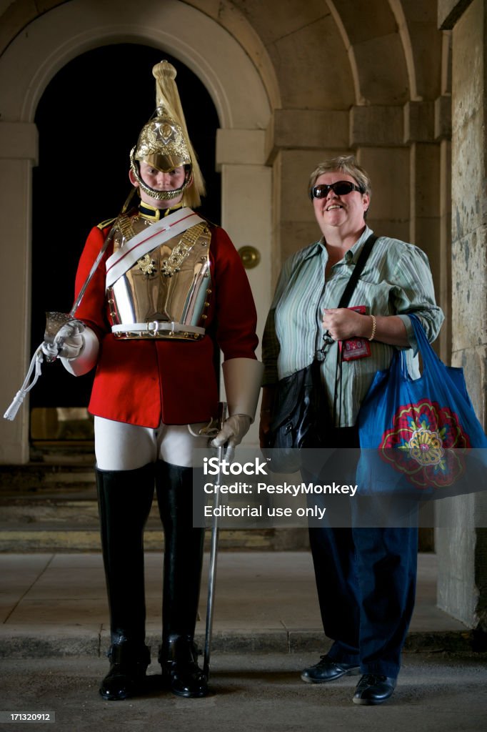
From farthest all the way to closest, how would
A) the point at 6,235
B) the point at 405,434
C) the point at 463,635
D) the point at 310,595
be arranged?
1. the point at 6,235
2. the point at 310,595
3. the point at 463,635
4. the point at 405,434

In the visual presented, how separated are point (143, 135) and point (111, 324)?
741 mm

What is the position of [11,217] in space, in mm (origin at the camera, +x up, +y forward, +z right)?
(1298, 8227, -2029)

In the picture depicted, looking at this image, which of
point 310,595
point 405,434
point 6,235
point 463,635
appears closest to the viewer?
point 405,434

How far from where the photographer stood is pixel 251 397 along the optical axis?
3.70 metres

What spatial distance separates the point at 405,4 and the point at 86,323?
4930 mm

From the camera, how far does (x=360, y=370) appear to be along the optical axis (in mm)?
3545

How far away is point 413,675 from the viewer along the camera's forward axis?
13.2 feet

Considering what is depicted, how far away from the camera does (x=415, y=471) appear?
342 centimetres

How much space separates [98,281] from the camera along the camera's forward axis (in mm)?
3672

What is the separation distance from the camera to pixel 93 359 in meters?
3.60

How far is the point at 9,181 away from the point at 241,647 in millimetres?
5221

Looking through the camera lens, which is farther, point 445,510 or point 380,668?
point 445,510

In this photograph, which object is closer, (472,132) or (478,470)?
(478,470)

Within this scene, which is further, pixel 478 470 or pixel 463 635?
pixel 463 635

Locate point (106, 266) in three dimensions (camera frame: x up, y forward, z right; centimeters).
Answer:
(39, 366, -54)

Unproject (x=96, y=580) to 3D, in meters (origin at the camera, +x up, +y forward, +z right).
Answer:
(-1.31, 5.77, -0.90)

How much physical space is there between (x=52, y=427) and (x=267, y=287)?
8.47ft

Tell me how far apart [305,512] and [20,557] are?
11.3 feet

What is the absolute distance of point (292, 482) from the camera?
4.71 metres

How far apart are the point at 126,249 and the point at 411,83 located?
4.61 m

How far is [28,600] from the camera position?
5129mm

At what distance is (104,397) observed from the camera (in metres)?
3.57
